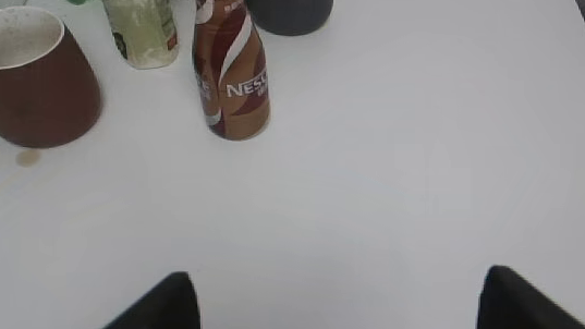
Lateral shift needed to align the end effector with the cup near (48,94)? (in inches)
8.4 inches to the left

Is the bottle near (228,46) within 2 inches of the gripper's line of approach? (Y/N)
N

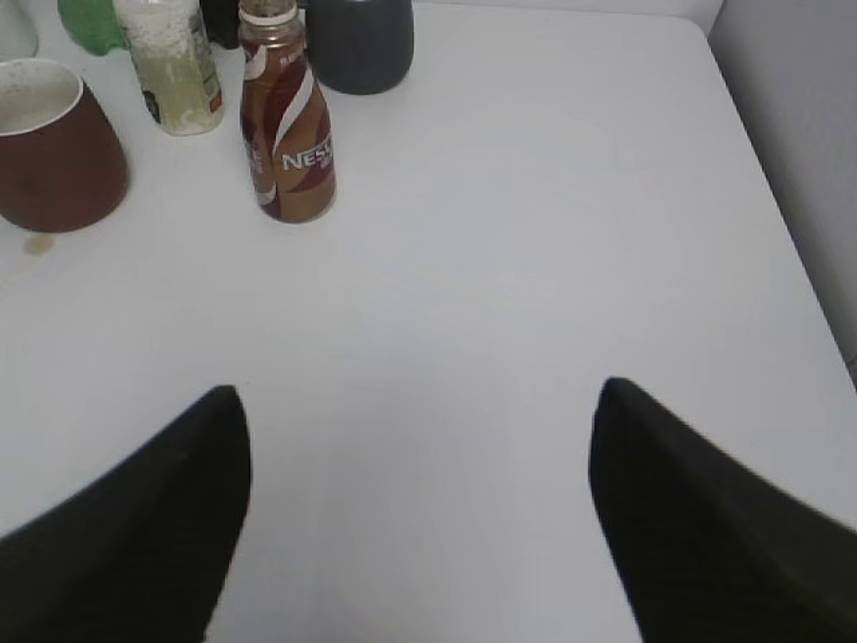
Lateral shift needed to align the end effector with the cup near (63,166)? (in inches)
8.4 inches to the left

